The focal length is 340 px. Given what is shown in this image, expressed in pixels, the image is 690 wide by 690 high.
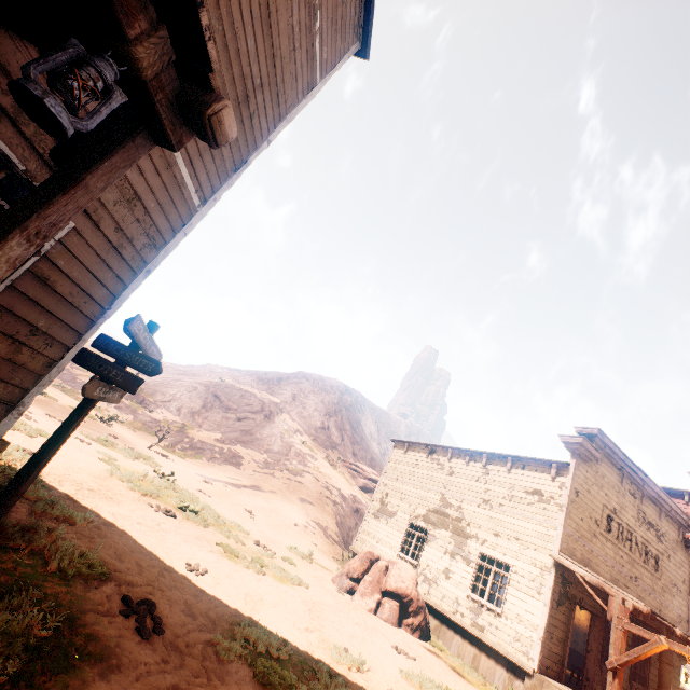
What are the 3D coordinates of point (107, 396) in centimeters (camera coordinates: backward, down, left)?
(-541, 80, 373)

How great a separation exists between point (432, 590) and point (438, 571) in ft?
2.18

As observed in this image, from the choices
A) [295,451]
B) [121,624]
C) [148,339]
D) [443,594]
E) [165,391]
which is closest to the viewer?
[121,624]

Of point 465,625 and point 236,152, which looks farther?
point 465,625

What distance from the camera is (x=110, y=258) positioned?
441 cm

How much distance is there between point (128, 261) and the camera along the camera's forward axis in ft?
15.4

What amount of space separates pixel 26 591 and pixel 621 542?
17.3 m

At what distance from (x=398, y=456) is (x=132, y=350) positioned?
1685 centimetres

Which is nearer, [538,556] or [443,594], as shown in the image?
[538,556]

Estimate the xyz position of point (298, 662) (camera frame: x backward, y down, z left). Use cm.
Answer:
(-539, 496, 73)

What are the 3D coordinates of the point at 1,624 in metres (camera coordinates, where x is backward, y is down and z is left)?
(-2.86, 2.32, 2.85)

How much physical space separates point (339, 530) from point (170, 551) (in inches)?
800

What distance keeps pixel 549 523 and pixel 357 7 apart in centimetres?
1539

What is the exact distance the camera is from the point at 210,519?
1180 centimetres

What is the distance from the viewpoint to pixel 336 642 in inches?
282

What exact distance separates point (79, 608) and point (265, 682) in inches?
93.1

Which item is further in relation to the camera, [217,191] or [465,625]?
[465,625]

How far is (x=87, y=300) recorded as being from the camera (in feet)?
14.4

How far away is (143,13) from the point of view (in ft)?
5.21

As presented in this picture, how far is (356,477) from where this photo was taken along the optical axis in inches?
1740

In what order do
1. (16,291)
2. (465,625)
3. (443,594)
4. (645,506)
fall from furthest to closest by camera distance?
1. (645,506)
2. (443,594)
3. (465,625)
4. (16,291)

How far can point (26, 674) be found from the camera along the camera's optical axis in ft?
8.87

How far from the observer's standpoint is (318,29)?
6344 millimetres
